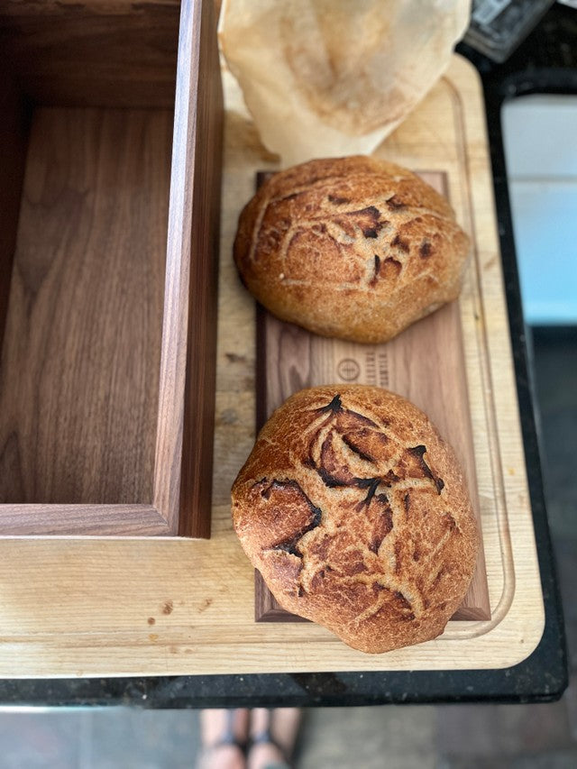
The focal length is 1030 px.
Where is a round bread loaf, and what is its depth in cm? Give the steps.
Position in the image: (358, 517)
Edge pixels: (291, 398), (426, 639)
Span in pixels = sqrt((426 - 291)**2 + (639 - 398)**2) = 276 px
Actual span ~ 22.0 cm
Distance = focal length * actual span / span in pixels = 1030 * 22.0 / 276 = 82.1 cm
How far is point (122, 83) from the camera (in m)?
0.962
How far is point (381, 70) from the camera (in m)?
0.963
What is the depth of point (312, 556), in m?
0.805
